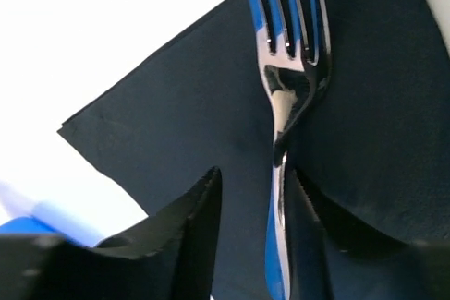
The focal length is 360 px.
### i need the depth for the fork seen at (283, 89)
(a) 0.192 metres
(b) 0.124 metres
b

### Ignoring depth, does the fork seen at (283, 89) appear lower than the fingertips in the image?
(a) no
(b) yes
a

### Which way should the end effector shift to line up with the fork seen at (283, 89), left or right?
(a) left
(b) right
b

